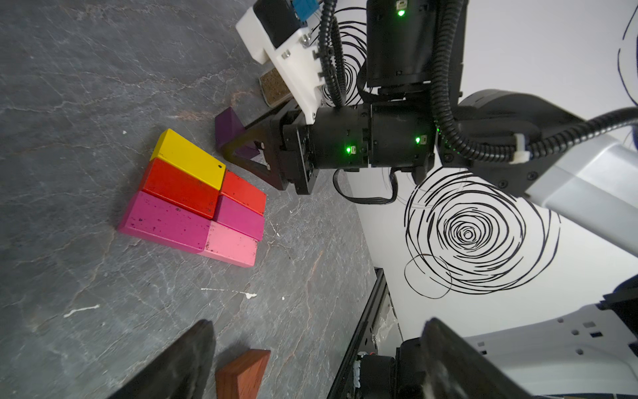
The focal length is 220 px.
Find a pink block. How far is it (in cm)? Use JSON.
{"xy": [158, 222], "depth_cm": 17.2}
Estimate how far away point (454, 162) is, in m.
0.172
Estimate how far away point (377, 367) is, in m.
0.367
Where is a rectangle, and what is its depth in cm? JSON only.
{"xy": [167, 182], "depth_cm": 18.5}
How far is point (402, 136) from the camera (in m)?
0.185
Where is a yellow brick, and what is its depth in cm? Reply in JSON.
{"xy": [176, 150], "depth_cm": 19.8}
